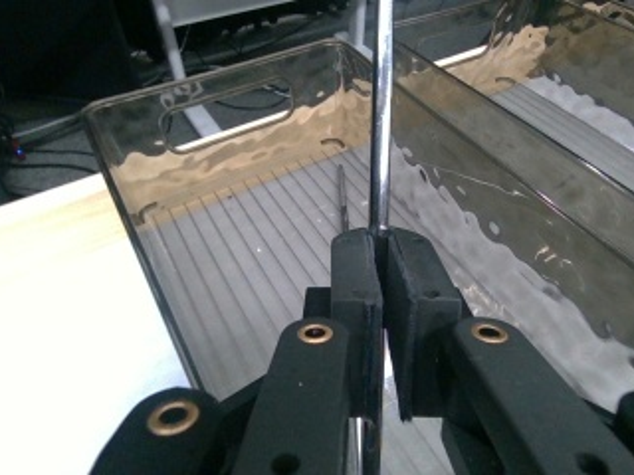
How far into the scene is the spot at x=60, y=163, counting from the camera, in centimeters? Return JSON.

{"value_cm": 138.5}

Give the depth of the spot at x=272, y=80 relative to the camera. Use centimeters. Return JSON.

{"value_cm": 26.3}

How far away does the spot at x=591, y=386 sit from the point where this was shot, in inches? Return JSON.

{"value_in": 7.5}

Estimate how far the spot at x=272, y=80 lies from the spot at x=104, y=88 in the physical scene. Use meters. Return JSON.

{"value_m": 1.278}

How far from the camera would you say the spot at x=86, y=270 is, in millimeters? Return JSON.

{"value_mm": 256}

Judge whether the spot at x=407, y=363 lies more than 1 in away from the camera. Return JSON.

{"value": true}

